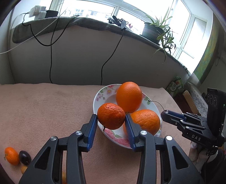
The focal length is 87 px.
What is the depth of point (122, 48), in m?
0.345
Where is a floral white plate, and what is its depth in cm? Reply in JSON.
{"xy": [99, 96], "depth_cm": 19.6}
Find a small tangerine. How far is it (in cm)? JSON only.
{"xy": [111, 116], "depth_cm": 10.0}
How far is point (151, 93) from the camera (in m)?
0.340
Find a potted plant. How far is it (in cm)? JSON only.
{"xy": [152, 31], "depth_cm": 36.7}
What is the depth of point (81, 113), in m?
0.182
